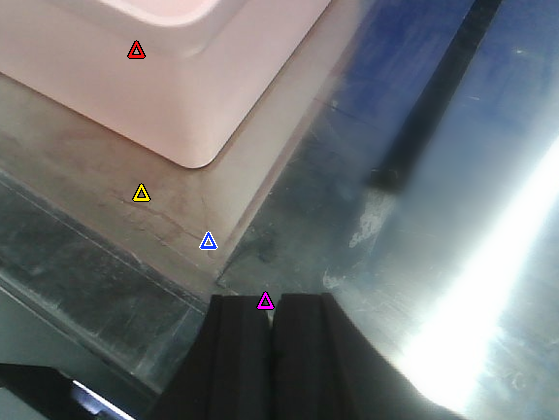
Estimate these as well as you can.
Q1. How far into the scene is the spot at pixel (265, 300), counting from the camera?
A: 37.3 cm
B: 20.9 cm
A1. B

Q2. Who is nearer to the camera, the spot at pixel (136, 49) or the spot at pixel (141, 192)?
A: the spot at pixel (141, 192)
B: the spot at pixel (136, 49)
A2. B

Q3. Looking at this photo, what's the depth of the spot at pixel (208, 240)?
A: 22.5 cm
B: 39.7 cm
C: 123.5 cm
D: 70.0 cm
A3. A

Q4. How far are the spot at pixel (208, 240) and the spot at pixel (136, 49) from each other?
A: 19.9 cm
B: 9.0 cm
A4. B

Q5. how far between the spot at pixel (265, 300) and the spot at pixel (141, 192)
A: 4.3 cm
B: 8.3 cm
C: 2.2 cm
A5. B

